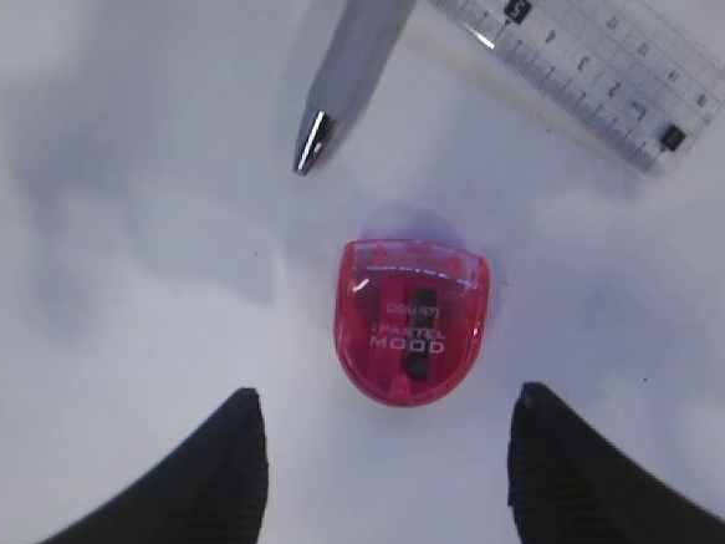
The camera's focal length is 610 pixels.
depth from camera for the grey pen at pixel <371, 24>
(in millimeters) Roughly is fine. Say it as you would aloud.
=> One hundred thirty-eight millimetres.
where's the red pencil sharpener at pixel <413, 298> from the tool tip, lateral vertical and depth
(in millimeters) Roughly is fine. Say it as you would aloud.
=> Right eight millimetres, up eight millimetres, forward thirty millimetres.
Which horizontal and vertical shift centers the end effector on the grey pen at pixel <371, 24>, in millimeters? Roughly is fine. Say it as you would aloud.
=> Left two millimetres, up sixty-seven millimetres.
